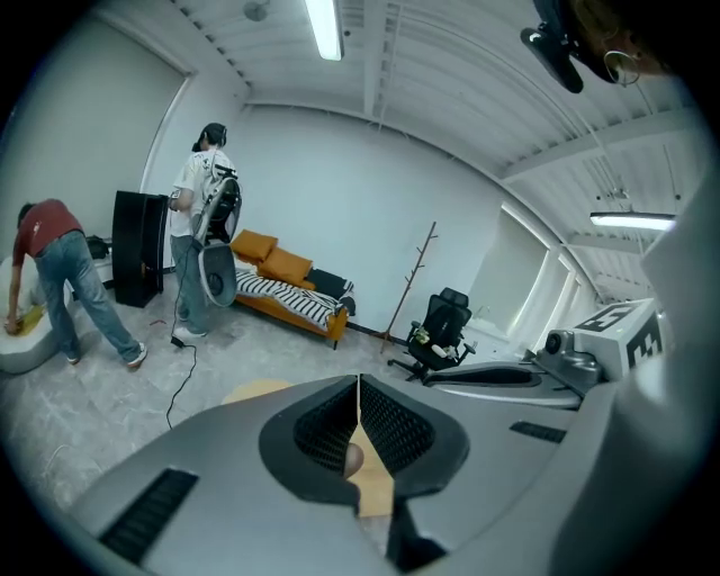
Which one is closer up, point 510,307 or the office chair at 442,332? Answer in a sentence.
Of point 510,307 and the office chair at 442,332, the one in front from the camera's view is the office chair at 442,332.
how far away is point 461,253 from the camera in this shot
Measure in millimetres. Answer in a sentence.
From the viewpoint of this photo, point 461,253 is 2098 millimetres away.
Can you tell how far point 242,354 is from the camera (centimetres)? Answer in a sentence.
Point 242,354 appears at a camera distance of 121.4 centimetres.
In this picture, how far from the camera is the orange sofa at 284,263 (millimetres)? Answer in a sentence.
In this image, the depth of the orange sofa at 284,263 is roughly 1941 millimetres.
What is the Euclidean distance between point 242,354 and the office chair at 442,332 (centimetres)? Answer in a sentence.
Point 242,354 and the office chair at 442,332 are 192.6 centimetres apart.
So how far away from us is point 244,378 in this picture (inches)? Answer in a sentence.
Relative to the camera, point 244,378 sits at a depth of 40.6 inches.
